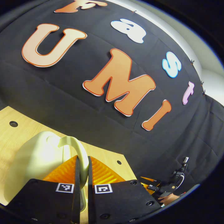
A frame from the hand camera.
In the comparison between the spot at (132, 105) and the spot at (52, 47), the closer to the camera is the spot at (52, 47).
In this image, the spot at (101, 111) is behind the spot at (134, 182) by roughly 570 mm.
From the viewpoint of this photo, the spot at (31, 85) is 434 mm away.
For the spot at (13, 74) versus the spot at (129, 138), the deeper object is the spot at (129, 138).
